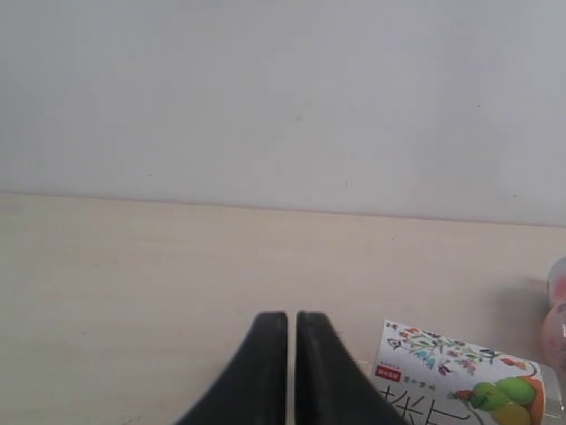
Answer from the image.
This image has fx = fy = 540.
- How far does the point at column 456, row 345 lie from the point of view of this shot?
A: 28.1 centimetres B: 39.4 centimetres
- B
- How far does the camera sit from the point at column 160, row 60?
A: 60.2 centimetres B: 161.6 centimetres C: 264.7 centimetres D: 98.6 centimetres
- A
- What's the range from the camera to the point at column 149, row 44?
A: 32.9 centimetres B: 59.3 centimetres
- B
- Camera distance of the point at column 70, row 94?
A: 61.4 centimetres B: 135.3 centimetres C: 41.3 centimetres D: 91.1 centimetres
- A
- is the point at column 144, row 235 closer than 100 centimetres to the camera
A: Yes B: No
- A
- the depth at the point at column 16, row 74?
A: 131.5 centimetres B: 27.2 centimetres C: 12.4 centimetres D: 59.8 centimetres
- D
- I want to know how far the point at column 329, row 280 is from the camera.
A: 105.8 centimetres B: 57.4 centimetres
- B
